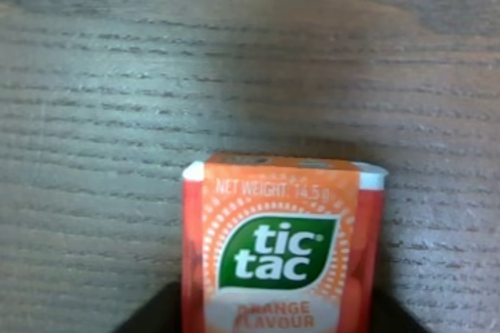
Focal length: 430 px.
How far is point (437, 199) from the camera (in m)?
0.096
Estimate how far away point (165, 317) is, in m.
0.082
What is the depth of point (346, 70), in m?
0.093
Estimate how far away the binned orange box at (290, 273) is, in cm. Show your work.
Real size: about 3.6 cm
Edges: (181, 272), (371, 275)
Size in pixels = sqrt((371 - 181)^2 + (275 - 272)^2) = 190 px
Depth = focal length * real size / size in pixels = 430 * 3.6 / 190 = 8.1 cm
